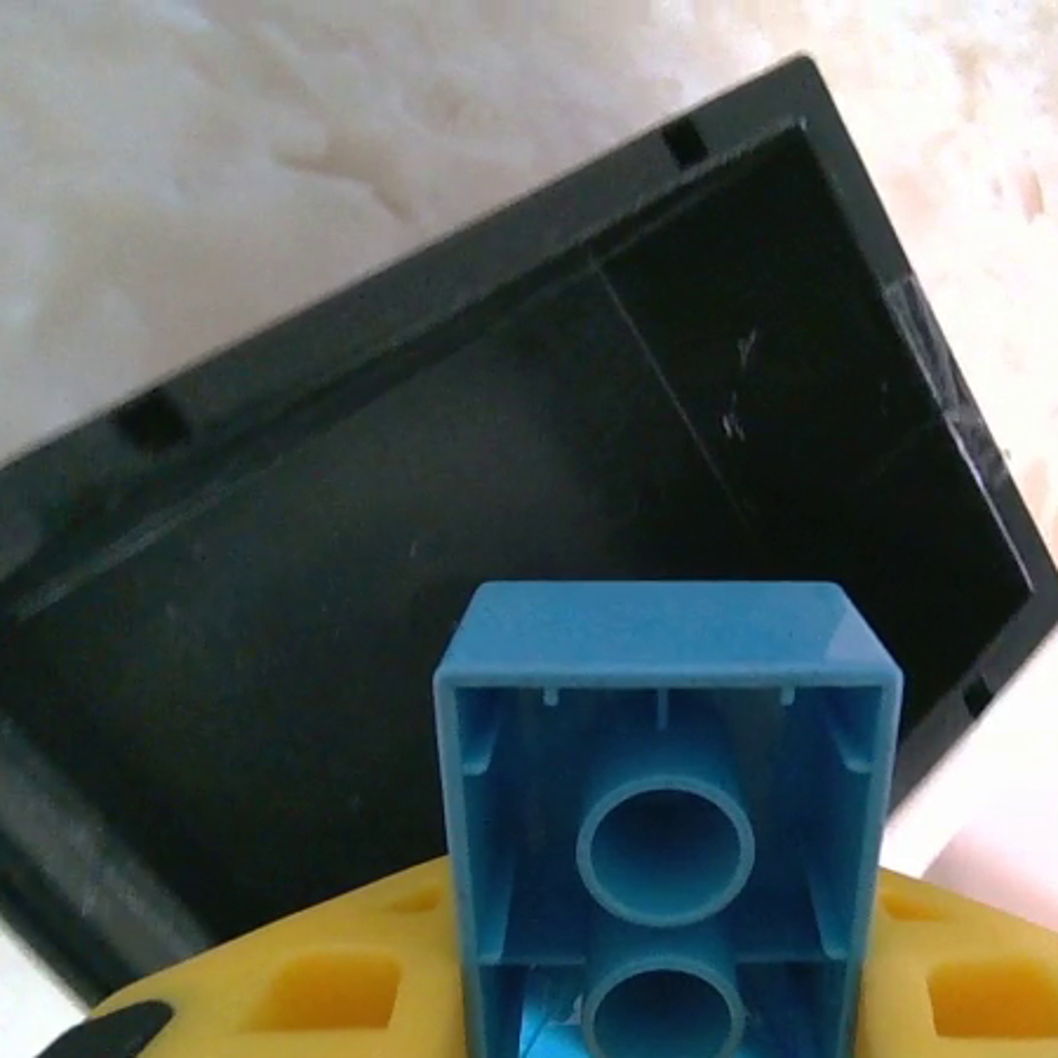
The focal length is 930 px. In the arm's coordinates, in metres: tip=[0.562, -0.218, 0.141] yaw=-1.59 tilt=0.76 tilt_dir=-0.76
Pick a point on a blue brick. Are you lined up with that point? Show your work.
Blue brick: at (666, 814)
Where the gripper would land if it went straight down: (662, 909)
Error right in the image ≈ -0.009 m
Error up in the image ≈ 0.013 m
Image right, in the arm's axes = (cos(yaw), sin(yaw)) = (cos(-1.59), sin(-1.59)) = (-0.019, -1.000)
Image up, in the arm's axes = (-sin(yaw), cos(yaw)) = (1.000, -0.019)
Move = error right × image right + error up × image up = -0.009 × (-0.019, -1.000) + 0.013 × (1.000, -0.019) = (0.013, 0.009) m
Target = tip + move = (0.562, -0.218) + (0.013, 0.009) = (0.575, -0.209) m
Distance to move = √(0.013² + 0.009²) = 0.016 m
Lined up (within 0.02 m)? 0.016 < 0.02, so yes
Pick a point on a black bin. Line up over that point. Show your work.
Black bin: at (506, 447)
Where the gripper would land if it went straight down: (662, 909)
Error right in the image ≈ 0.029 m, after correcting for the viewing angle (in raw pixels, the point is left of the landing spot)
Error up in the image ≈ 0.072 m
Image right, in the arm's axes = (cos(yaw), sin(yaw)) = (cos(-1.59), sin(-1.59)) = (-0.019, -1.000)
Image up, in the arm's axes = (-sin(yaw), cos(yaw)) = (1.000, -0.019)
Move = error right × image right + error up × image up = 0.029 × (-0.019, -1.000) + 0.072 × (1.000, -0.019) = (0.071, -0.030) m
Target = tip + move = (0.562, -0.218) + (0.071, -0.030) = (0.633, -0.248) m
Distance to move = √(0.071² + (-0.030)²) = 0.077 m
Already lined up (within 0.02 m)? 0.077 ≥ 0.02, so no
